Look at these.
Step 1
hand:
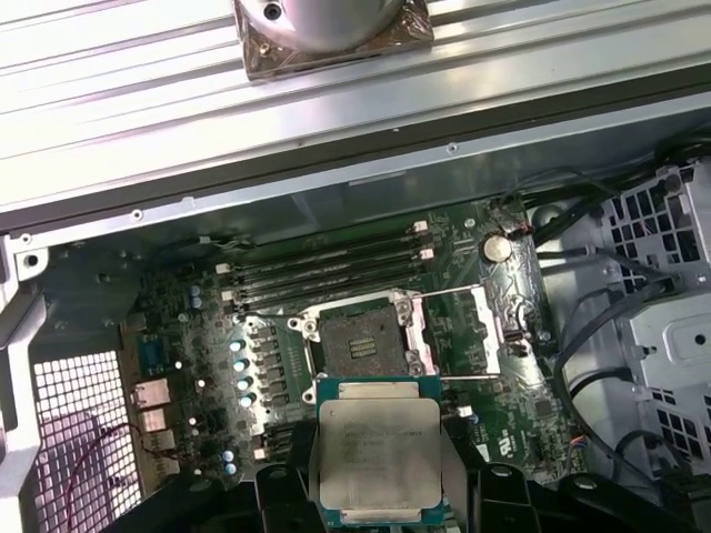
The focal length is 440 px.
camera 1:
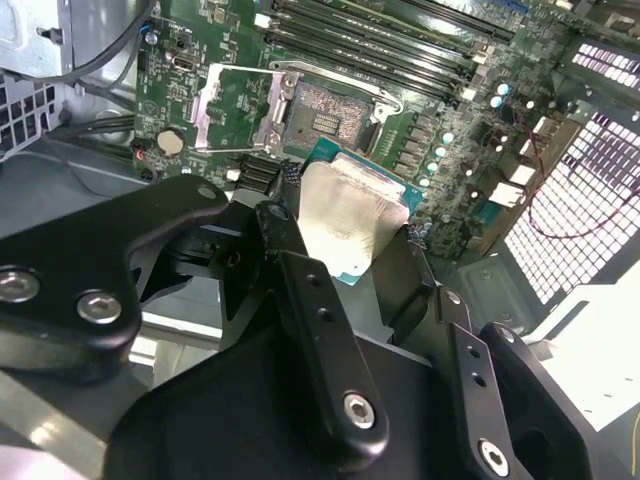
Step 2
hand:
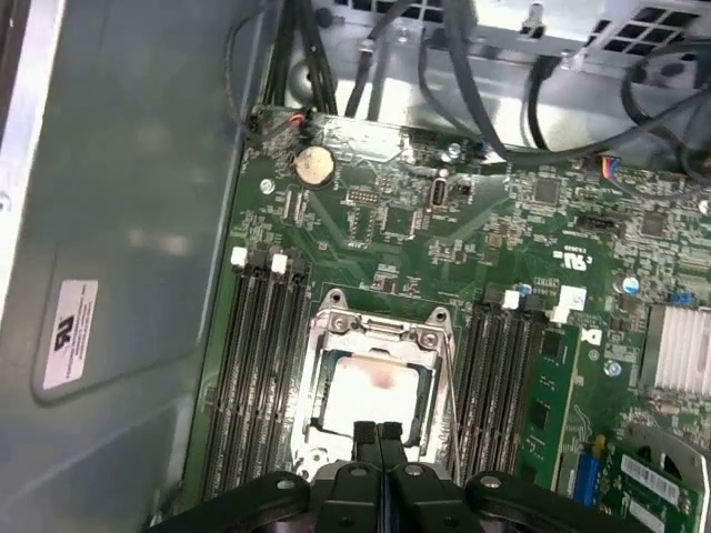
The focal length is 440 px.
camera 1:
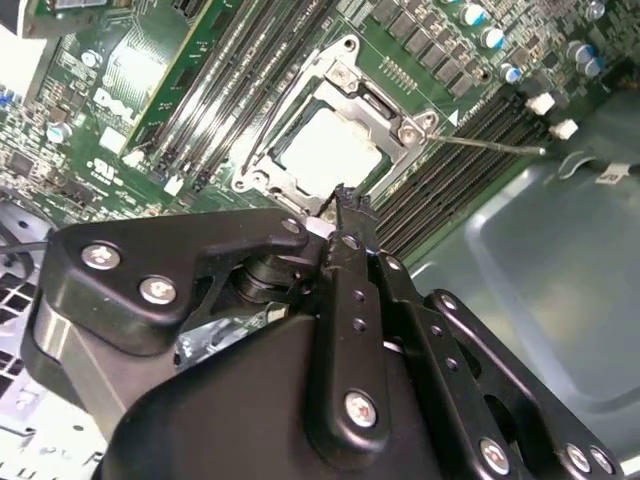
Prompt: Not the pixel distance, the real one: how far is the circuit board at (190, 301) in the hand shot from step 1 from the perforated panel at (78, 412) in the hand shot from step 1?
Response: 10.7 centimeters.

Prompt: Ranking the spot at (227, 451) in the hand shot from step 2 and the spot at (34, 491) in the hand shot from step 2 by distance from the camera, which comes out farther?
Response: The spot at (227, 451) in the hand shot from step 2.

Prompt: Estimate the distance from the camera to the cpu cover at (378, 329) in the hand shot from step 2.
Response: 22.5 centimeters.

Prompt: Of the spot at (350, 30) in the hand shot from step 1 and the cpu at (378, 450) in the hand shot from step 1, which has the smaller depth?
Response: The cpu at (378, 450) in the hand shot from step 1.

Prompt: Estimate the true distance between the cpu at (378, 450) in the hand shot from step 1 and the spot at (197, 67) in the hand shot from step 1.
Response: 35.5 centimeters.

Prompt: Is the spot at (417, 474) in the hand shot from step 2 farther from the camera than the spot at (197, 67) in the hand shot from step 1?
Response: No.

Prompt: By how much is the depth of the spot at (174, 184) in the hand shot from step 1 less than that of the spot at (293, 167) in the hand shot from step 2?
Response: 4.1 centimeters.

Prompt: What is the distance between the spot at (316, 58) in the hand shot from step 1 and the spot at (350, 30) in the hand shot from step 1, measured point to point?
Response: 3.6 centimeters.

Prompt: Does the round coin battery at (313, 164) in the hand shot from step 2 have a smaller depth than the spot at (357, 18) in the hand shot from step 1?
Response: Yes.

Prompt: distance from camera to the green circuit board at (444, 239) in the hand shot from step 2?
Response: 23.2 centimeters.

